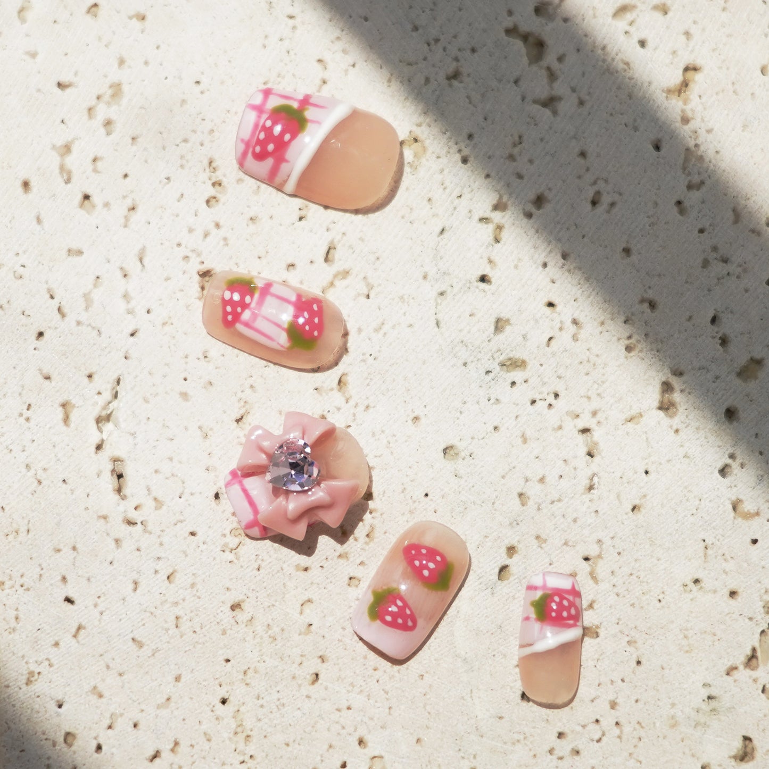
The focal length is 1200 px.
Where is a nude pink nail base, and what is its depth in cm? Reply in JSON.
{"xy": [550, 639], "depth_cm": 13.0}
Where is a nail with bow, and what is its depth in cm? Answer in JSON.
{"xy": [296, 477], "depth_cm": 12.8}
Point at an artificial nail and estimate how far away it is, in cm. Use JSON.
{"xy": [317, 148], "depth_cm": 12.9}
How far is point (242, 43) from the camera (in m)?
0.136
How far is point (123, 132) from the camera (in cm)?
13.6
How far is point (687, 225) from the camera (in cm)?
13.4
